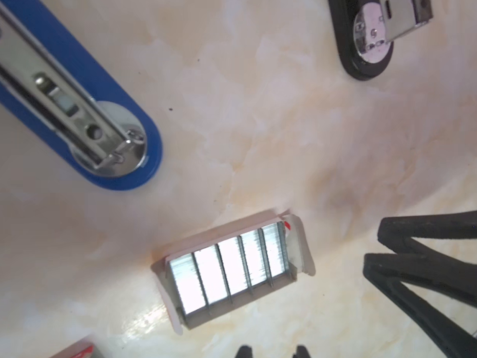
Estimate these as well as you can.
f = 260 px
Input: If you cut the photo vertically between the staples and the black stapler near (371, 36), would the black stapler near (371, 36) be on the left-hand piece?
Output: no
Input: If the image's left-right axis were kept as is, which side of the blue stapler near (72, 99) would the staples be on: left or right?
Output: right
Input: A speaker who always confuses left and right asks for 'the right one' of the blue stapler near (72, 99) and the black stapler near (371, 36) in this picture. Which do they actually want, the blue stapler near (72, 99) or the black stapler near (371, 36)?
Output: the blue stapler
